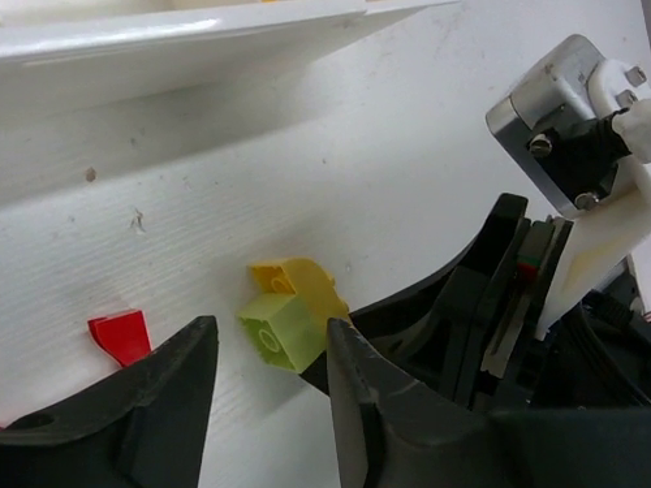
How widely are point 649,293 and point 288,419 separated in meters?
0.426

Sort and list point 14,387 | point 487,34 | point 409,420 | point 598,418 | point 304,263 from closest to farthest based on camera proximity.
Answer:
point 598,418 < point 409,420 < point 14,387 < point 304,263 < point 487,34

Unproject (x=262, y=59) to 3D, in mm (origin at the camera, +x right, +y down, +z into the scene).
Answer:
(-27, -78, 217)

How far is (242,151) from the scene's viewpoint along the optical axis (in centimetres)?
25.4

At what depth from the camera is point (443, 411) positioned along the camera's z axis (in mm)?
79

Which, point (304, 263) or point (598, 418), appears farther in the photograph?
point (304, 263)

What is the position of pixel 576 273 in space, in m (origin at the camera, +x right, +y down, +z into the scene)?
(0.071, 0.009, 0.148)

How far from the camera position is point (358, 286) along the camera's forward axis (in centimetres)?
29.4

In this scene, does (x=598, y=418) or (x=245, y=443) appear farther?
(x=245, y=443)

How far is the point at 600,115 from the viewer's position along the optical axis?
13.6cm

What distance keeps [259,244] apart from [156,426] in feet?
0.575

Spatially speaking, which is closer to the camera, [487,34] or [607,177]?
[607,177]

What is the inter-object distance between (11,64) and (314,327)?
0.523 feet

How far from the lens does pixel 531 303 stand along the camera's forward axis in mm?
157

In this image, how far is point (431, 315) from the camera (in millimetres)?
163

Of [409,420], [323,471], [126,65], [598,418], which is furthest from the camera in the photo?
[323,471]

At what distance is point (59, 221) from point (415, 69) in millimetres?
234

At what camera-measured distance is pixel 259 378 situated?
25.2 centimetres

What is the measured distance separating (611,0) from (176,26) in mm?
500

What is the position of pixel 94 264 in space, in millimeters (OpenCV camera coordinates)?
(-97, 9, 208)

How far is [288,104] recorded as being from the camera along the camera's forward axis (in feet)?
0.894

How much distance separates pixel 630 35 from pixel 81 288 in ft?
1.814

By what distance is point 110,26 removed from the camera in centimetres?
12.7
